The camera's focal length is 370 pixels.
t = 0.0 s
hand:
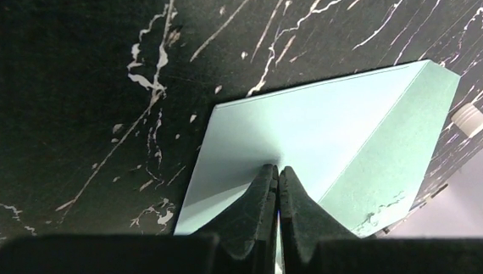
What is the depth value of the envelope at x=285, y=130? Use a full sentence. In this image, the depth of the envelope at x=285, y=130 is roughly 5.0 inches.
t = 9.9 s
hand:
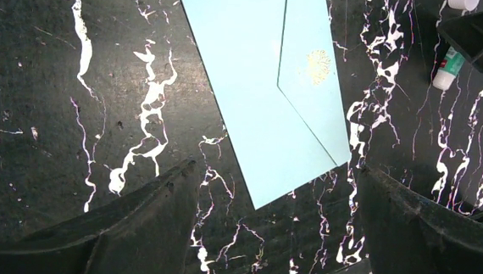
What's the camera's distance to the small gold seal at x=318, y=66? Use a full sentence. The small gold seal at x=318, y=66 lies at roughly 12.0 inches from the camera.
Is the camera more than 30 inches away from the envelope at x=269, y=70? No
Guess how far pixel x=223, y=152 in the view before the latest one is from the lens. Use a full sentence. The z-distance from the camera to pixel x=223, y=152 in the view before the latest one is 4.6 inches.
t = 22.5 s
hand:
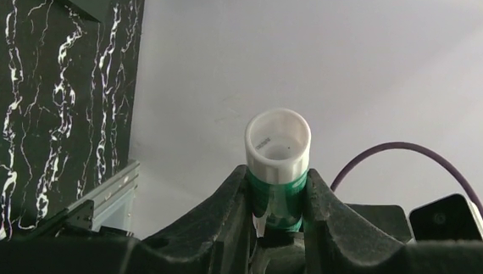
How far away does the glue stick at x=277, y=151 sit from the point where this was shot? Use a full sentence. The camera's distance to the glue stick at x=277, y=151 comes out to 4.7 inches.
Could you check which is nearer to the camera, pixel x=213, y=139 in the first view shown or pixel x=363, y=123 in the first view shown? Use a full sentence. Pixel x=213, y=139 in the first view shown and pixel x=363, y=123 in the first view shown differ in depth, and the closer of them is pixel x=213, y=139 in the first view shown.
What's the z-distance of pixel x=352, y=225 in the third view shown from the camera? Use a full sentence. In camera coordinates, pixel x=352, y=225 in the third view shown has a depth of 3.3 inches.
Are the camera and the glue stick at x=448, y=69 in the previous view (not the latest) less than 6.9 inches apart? No
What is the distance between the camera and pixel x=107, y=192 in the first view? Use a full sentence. The depth at pixel x=107, y=192 in the first view is 4.1 inches.
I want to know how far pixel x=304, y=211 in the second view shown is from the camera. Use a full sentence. Seen from the camera, pixel x=304, y=211 in the second view shown lies at a depth of 14.7 inches.
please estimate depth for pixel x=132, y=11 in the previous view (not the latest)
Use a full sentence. Pixel x=132, y=11 in the previous view (not the latest) lies at roughly 9.4 inches from the camera.
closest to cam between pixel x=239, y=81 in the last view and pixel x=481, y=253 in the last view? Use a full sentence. Of pixel x=239, y=81 in the last view and pixel x=481, y=253 in the last view, the one in front from the camera's view is pixel x=481, y=253 in the last view.
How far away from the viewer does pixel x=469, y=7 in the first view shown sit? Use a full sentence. From the look of it, pixel x=469, y=7 in the first view shown is 5.3 inches from the camera.
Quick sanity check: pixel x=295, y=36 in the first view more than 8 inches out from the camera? No
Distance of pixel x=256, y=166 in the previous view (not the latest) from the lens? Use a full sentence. The camera's distance to pixel x=256, y=166 in the previous view (not the latest) comes out to 12.8 inches.
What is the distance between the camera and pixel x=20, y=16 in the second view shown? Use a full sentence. The range from the camera to pixel x=20, y=16 in the second view shown is 8.7 inches.
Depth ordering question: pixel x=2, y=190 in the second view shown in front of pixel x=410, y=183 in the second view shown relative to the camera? Yes
